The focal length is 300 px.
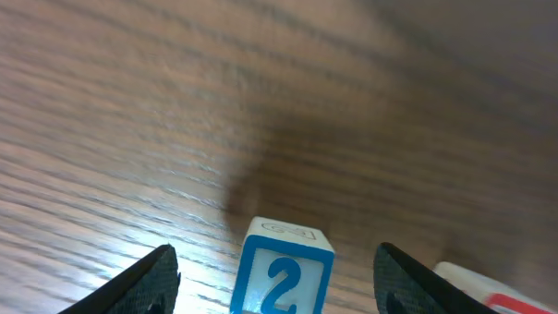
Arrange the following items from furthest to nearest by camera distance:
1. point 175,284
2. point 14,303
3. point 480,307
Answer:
1. point 14,303
2. point 175,284
3. point 480,307

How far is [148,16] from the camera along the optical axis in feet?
0.41

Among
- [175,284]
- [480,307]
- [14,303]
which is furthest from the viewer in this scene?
[14,303]

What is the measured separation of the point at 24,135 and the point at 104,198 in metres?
0.04

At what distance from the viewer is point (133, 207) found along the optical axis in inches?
4.91

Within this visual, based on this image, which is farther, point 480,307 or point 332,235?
point 332,235

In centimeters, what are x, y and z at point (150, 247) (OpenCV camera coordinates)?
(-5.4, 3.8, 12.5)

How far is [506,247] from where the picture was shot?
0.420ft

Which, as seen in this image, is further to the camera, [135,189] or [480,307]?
[135,189]

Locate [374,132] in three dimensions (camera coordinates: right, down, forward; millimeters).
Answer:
(40, -10, 128)

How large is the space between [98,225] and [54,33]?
85 millimetres

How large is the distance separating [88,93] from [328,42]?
4.13 inches

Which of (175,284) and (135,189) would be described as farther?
(135,189)

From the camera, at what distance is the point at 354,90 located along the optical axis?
128 mm

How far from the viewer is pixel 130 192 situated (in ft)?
0.41

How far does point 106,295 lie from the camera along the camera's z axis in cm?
6.1

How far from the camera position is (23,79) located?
0.12 m

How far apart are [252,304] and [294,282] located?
15 mm

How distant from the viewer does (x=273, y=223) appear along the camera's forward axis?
118mm

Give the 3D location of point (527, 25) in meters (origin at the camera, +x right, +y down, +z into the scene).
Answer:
(0.106, -0.056, 0.130)

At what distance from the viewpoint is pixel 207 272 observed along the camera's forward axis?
0.12 meters

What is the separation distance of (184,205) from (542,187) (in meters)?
0.15

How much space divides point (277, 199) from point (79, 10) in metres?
0.12
